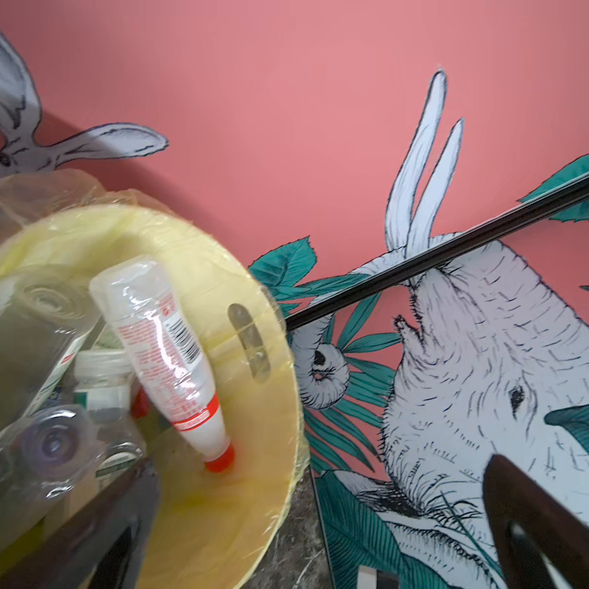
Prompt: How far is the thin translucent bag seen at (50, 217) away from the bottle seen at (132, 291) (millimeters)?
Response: 70 mm

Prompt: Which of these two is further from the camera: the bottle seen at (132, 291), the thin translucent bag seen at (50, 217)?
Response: the bottle

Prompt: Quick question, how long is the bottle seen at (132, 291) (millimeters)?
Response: 211 mm

